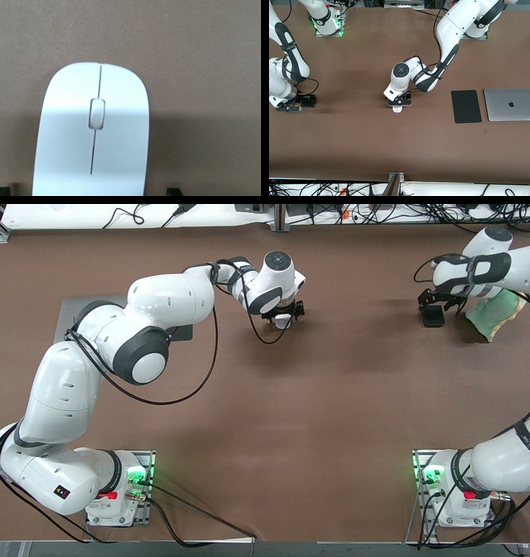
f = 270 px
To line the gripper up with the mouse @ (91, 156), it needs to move 0.3 cm to the right.
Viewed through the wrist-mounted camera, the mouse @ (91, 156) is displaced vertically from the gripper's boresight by 3.1 cm up.
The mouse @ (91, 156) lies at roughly 14.1 cm from the camera.
